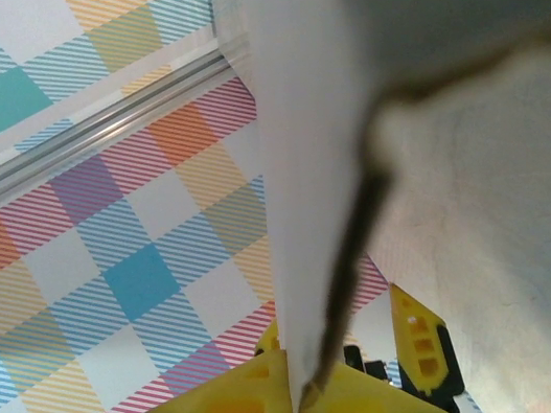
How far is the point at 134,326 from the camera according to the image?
0.60 m

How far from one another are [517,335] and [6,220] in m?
0.69

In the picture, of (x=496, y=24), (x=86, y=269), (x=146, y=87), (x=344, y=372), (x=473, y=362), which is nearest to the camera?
(x=344, y=372)

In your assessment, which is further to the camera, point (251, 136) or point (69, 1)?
point (251, 136)

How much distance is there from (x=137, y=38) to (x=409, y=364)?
541 millimetres

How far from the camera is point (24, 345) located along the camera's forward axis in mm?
587

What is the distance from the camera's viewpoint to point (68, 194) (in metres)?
0.65

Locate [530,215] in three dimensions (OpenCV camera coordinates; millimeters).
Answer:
(161, 6, 252)

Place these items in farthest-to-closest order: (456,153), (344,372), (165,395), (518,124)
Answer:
(165,395)
(456,153)
(518,124)
(344,372)

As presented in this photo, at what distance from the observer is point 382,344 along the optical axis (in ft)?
1.96

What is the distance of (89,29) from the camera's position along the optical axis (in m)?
0.52

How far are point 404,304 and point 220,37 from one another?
1.666 feet

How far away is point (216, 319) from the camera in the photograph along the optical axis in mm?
603

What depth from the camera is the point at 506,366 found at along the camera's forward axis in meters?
0.39

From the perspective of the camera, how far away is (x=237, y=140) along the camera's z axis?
2.239 feet

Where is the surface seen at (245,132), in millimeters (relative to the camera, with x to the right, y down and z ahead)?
(-50, -122, 687)

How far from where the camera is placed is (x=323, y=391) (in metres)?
0.07

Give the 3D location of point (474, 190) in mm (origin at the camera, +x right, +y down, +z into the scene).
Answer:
(142, -11, 289)

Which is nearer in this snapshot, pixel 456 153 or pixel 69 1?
pixel 456 153

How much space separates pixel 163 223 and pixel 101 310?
155 millimetres

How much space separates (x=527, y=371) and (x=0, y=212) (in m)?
0.72

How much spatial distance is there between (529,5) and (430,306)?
37.1cm
